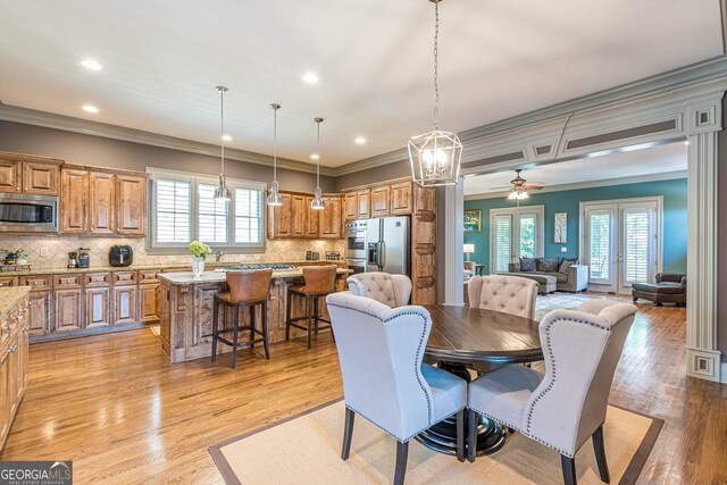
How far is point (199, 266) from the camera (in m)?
3.877
